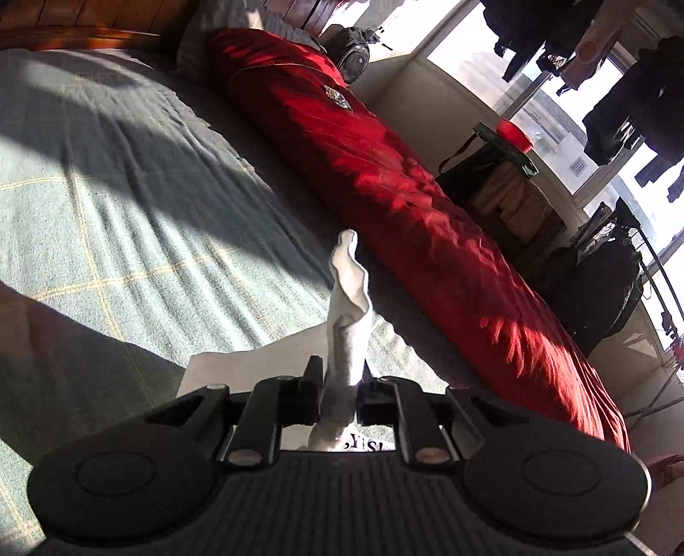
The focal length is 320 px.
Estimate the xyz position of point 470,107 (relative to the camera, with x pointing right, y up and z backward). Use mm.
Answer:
(907, 1252, -1810)

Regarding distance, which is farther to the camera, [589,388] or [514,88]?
[514,88]

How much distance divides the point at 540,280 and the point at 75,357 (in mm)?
1895

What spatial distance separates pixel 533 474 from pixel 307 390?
0.235 feet

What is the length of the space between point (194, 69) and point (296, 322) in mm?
756

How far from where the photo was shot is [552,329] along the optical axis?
2.259 ft

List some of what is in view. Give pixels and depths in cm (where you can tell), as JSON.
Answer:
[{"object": "dark wooden headboard", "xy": [86, 25]}, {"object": "red quilt", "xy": [385, 172], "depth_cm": 63.2}]

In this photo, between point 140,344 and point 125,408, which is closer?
point 125,408

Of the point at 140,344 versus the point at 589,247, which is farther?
the point at 589,247

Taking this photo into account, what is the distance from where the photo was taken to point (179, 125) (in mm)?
461

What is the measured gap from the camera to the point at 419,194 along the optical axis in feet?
2.347

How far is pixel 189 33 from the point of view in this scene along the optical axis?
1.974 feet

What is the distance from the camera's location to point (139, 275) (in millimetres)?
258

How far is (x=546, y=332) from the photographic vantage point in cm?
63.5

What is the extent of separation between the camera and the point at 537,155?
1.717m

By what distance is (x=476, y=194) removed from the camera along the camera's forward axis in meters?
1.465

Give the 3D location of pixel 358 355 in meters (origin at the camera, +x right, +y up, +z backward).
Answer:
(0.007, -0.023, -0.109)

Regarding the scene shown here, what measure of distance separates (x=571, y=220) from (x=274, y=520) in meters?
2.332
